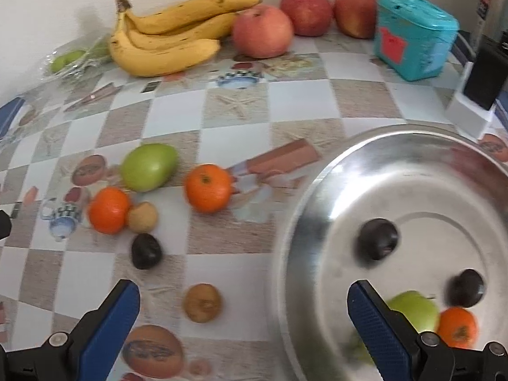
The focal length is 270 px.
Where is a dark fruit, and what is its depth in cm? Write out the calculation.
Pixel: (146, 250)
Endpoints: (147, 233), (147, 270)
Span in the image = 270 − 233 = 37 px
True span ≈ 2.7 cm
Depth = focal length × true span / span in the image = 270 × 2.7 / 37 = 19.7 cm
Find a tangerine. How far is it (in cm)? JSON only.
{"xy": [458, 325], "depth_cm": 11.1}
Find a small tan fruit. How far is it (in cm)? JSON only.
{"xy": [142, 216], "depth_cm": 20.0}
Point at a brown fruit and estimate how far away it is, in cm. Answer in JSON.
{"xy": [202, 302], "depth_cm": 15.9}
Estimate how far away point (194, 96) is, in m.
0.278
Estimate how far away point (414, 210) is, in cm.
18.0
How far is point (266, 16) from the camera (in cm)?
24.9
